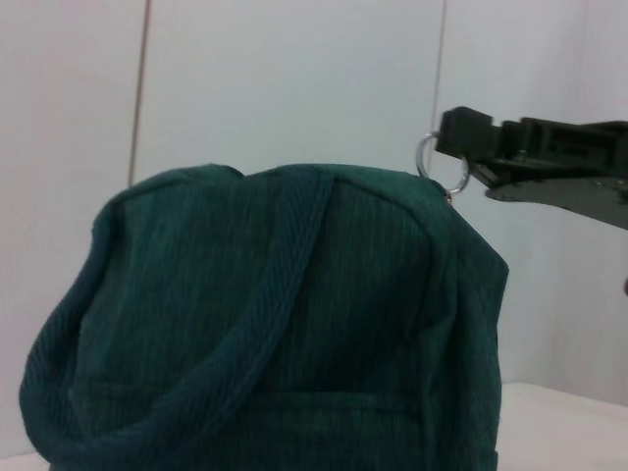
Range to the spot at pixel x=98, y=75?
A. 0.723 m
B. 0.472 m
B.
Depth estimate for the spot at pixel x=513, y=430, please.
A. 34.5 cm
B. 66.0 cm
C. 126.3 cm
B.
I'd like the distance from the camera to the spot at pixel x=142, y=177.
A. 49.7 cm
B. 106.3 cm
A.
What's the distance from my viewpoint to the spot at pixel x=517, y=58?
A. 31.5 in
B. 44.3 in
A.
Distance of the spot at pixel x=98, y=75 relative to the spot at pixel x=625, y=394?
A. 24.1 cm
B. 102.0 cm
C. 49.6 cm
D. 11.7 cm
B.
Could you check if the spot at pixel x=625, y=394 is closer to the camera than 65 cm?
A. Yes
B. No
B.
